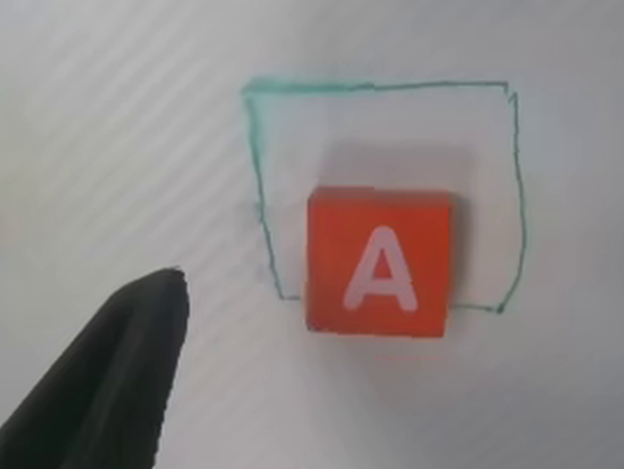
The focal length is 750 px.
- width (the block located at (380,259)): 3.0 centimetres
